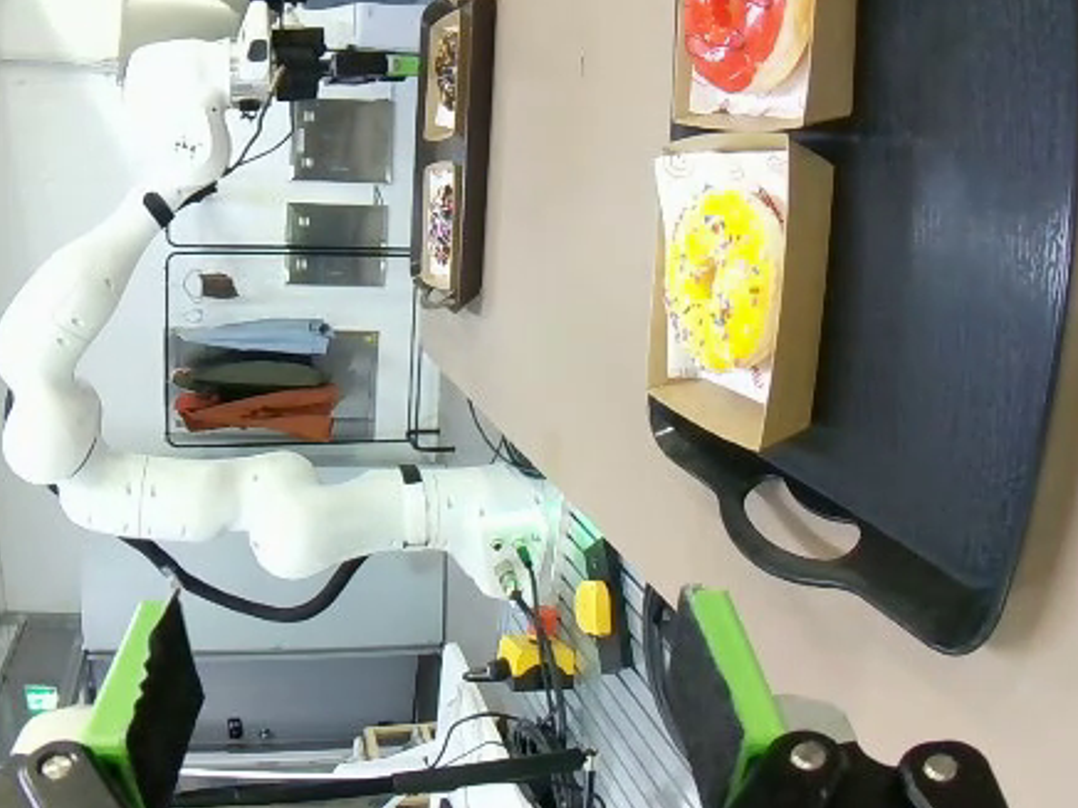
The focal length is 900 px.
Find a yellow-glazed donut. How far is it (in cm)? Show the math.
Location: (723, 250)
Edges: (723, 189), (723, 371)
Size in the image = 371 - 189 = 182 px
Real size ~ 9.2 cm
Depth = focal length * real size / size in the image = 900 * 9.2 / 182 = 45.5 cm
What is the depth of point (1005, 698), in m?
0.267
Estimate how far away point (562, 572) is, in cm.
107.6
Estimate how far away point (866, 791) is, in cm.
8.8
